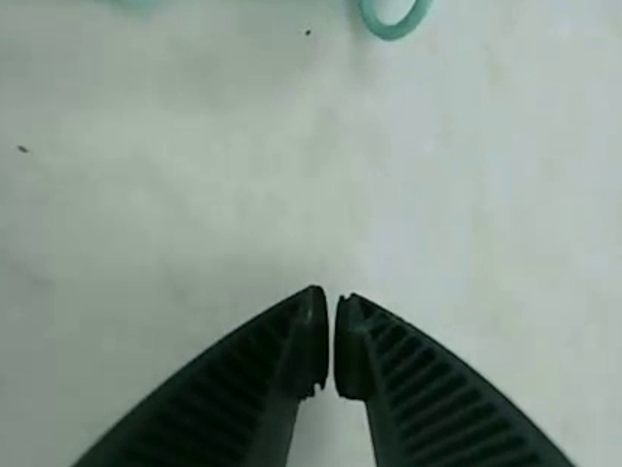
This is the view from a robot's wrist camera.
Prompt: I need to know: is the spot at pixel [448, 319] over 10 cm from the camera? (Y/N)
Response: Y

Prompt: I need to know: is the spot at pixel [589, 90] over 40 cm from the camera? (Y/N)
Response: N

Prompt: I need to know: is the spot at pixel [24, 370] over 7 cm from the camera? (Y/N)
Response: Y

Prompt: I need to know: is the spot at pixel [272, 268] over 8.7 cm from the camera? (Y/N)
Response: Y

Prompt: I need to know: is the spot at pixel [514, 431] over 22 cm from the camera? (Y/N)
Response: N

Prompt: I need to know: is the spot at pixel [481, 449] over 18 cm from the camera? (Y/N)
Response: N

Prompt: Does the spot at pixel [377, 65] sit beyond the 20 cm mark from the camera? (Y/N)
Response: N

